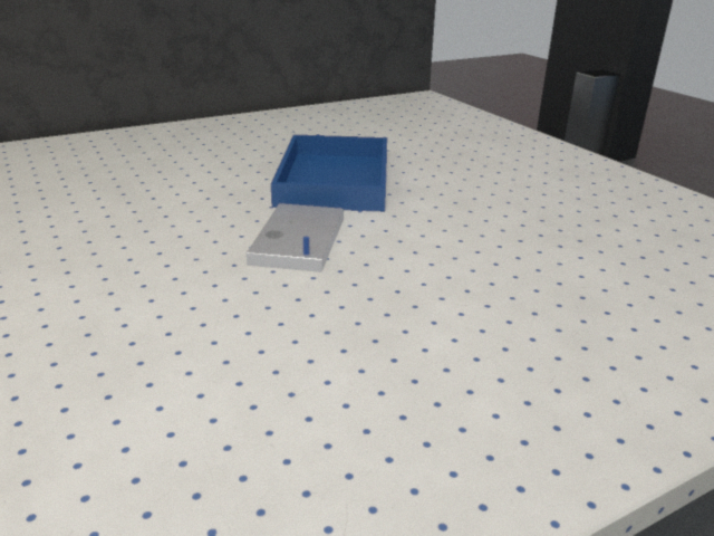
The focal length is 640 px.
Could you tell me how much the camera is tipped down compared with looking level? 29°
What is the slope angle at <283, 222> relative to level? 1°
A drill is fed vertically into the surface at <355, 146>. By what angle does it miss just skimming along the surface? 0°
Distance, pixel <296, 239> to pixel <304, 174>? 8 in
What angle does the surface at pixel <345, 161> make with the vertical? 89°
